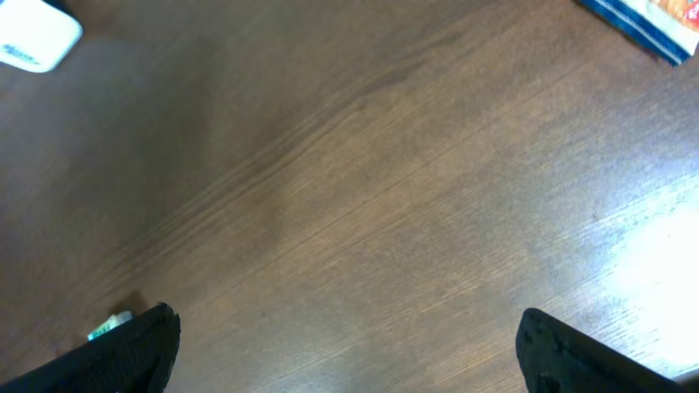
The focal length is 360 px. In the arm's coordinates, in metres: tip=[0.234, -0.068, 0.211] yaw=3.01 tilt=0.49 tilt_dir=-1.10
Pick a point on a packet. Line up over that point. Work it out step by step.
Packet: at (659, 22)
Where the gripper would land: (420, 228)
Offset right in the picture ≈ 0.157 m
Offset up in the picture ≈ 0.149 m
Picture right, in the arm's axes = (cos(yaw), sin(yaw)) = (cos(3.01), sin(3.01)) = (-0.991, 0.131)
Picture up, in the arm's axes = (-sin(yaw), cos(yaw)) = (-0.131, -0.991)
Move = offset right × picture right + offset up × picture up = 0.157 × (-0.991, 0.131) + 0.149 × (-0.131, -0.991) = (-0.175, -0.127) m
Target = tip + move = (0.234, -0.068) + (-0.175, -0.127) = (0.059, -0.195) m
Distance to move = √((-0.175)² + (-0.127)²) = 0.216 m
Lined up to begin with (within 0.02 m)? 0.216 ≥ 0.02, so no
